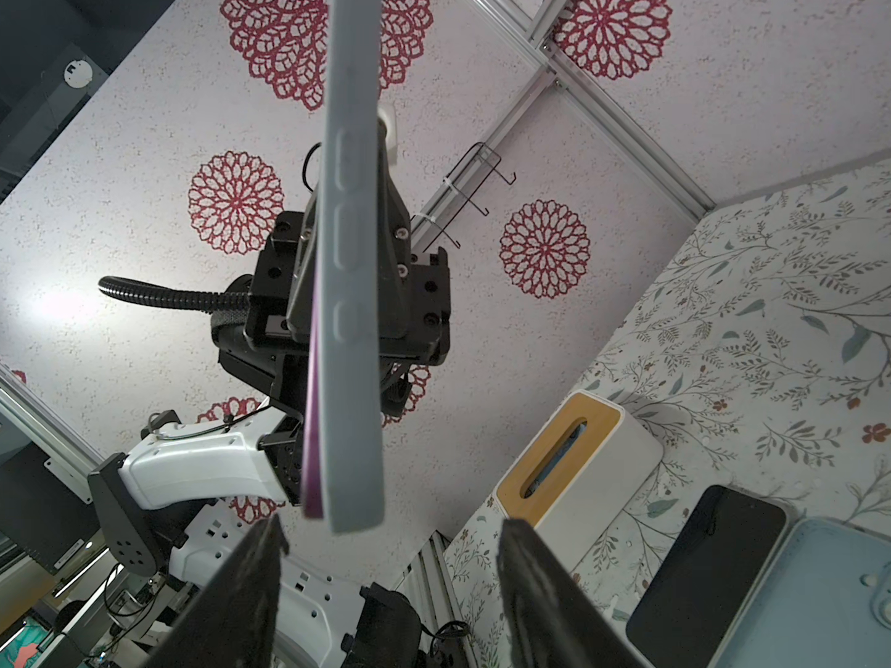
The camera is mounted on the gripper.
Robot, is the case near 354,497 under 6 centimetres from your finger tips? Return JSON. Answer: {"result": true}
